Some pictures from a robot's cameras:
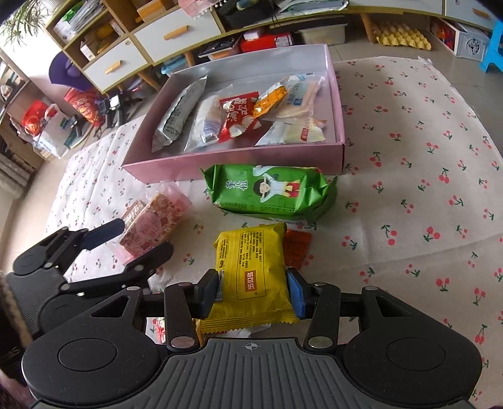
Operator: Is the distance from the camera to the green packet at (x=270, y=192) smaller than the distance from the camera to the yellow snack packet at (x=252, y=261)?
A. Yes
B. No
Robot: B
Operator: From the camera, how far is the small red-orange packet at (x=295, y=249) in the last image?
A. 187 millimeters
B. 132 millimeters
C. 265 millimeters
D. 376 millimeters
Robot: A
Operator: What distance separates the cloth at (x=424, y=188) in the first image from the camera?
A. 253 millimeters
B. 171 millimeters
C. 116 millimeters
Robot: B
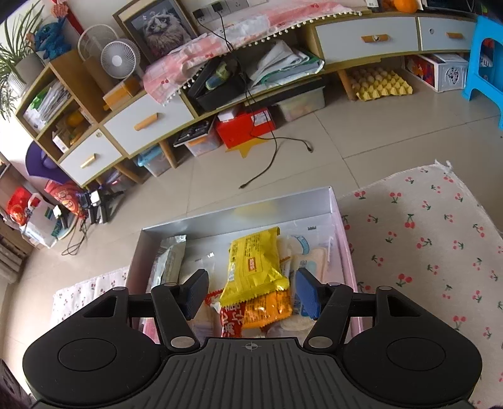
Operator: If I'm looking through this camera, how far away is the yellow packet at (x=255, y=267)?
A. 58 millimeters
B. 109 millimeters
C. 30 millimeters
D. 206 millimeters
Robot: D
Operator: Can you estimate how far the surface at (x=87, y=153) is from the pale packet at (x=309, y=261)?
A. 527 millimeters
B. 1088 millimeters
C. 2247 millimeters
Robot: B
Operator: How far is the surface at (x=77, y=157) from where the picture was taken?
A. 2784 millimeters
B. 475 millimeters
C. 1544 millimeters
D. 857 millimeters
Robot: D
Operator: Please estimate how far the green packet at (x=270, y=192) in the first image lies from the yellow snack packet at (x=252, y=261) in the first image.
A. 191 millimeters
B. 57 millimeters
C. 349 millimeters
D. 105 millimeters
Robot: B
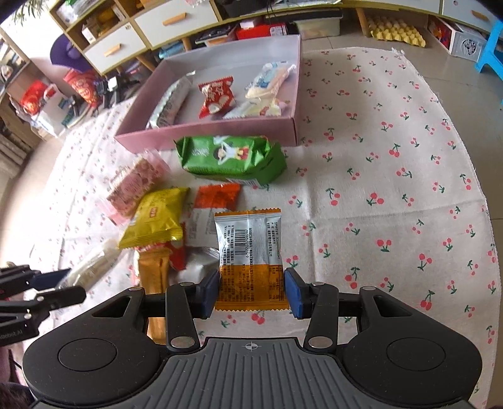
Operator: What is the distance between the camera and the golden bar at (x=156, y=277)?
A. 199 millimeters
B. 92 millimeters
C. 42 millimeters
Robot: A
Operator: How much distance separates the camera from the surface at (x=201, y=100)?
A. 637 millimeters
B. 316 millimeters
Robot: B
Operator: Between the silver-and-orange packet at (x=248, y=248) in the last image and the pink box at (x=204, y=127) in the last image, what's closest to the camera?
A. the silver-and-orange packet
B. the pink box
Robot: A
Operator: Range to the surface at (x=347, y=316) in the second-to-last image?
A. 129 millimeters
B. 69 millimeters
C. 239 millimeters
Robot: B
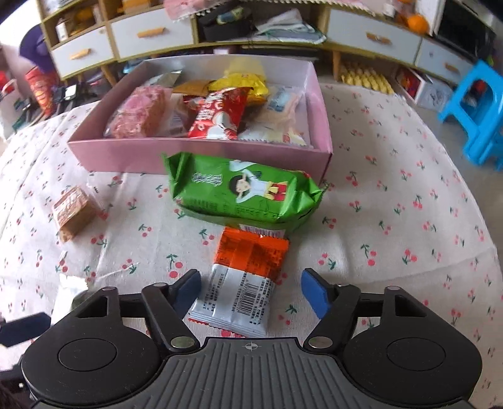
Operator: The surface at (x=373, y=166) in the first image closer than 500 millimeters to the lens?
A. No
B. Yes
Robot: B
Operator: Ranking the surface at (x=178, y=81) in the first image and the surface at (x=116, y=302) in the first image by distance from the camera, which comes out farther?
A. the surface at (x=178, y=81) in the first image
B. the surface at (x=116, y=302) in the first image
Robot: A
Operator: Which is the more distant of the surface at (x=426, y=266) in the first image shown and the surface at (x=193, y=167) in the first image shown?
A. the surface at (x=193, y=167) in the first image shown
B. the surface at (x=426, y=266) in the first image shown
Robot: A
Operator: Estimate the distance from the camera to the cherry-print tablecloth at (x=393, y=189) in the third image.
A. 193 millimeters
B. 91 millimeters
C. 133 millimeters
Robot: A
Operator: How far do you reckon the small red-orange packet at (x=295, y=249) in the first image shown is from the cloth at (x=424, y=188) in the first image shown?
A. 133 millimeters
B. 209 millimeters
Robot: A
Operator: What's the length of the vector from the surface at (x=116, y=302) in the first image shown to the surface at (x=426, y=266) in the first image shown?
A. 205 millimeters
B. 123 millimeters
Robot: A
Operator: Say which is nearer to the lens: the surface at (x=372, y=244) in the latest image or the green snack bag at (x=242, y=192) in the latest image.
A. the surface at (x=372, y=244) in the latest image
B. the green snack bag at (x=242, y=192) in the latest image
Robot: B
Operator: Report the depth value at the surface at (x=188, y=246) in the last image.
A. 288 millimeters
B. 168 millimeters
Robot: B
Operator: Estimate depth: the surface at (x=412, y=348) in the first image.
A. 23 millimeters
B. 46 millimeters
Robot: B
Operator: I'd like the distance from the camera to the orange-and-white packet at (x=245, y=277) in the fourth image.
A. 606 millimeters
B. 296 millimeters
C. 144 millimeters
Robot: C
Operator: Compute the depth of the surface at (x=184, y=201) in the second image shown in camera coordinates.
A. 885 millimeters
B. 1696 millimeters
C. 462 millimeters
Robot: A
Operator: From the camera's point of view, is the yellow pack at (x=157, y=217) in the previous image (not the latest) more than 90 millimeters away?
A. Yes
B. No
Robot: A
